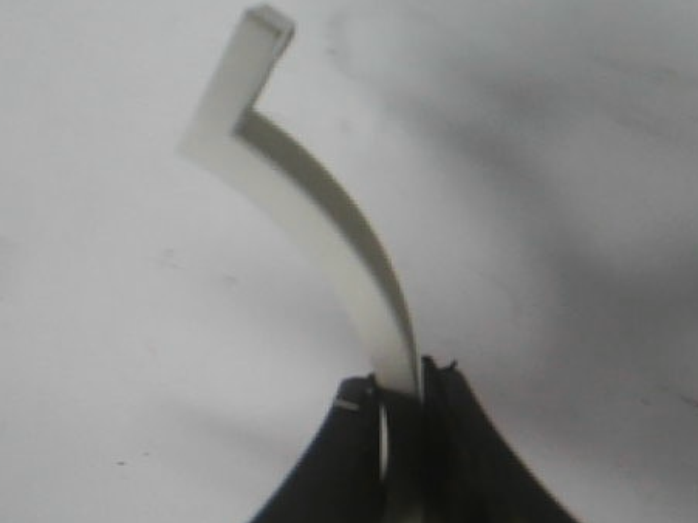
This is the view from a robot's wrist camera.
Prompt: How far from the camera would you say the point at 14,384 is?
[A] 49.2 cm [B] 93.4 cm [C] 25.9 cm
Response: [C] 25.9 cm

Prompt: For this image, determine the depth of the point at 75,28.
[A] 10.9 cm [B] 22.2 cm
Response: [B] 22.2 cm

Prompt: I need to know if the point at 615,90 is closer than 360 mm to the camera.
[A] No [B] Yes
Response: [B] Yes

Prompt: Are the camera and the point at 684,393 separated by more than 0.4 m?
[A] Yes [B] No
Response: [B] No

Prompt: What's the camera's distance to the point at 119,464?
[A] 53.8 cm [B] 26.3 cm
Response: [B] 26.3 cm

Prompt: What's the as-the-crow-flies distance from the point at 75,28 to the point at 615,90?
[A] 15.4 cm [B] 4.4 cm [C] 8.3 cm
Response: [A] 15.4 cm

